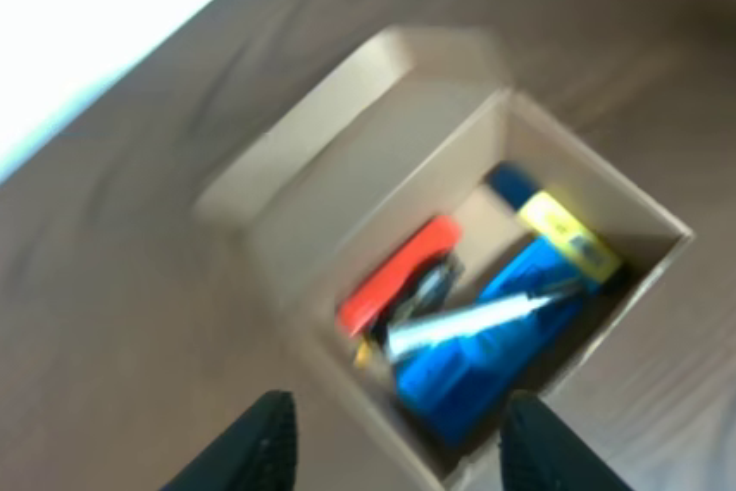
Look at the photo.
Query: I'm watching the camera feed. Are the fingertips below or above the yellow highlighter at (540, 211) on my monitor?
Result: below
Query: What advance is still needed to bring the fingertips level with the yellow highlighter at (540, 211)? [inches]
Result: 11.4
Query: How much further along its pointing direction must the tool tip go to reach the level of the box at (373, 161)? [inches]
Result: 11.0
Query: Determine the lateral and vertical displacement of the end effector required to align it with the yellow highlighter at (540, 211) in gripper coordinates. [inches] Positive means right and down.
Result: (4.1, 3.7)
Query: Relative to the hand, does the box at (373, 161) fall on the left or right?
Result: left
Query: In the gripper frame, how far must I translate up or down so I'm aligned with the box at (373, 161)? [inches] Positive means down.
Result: 2.1
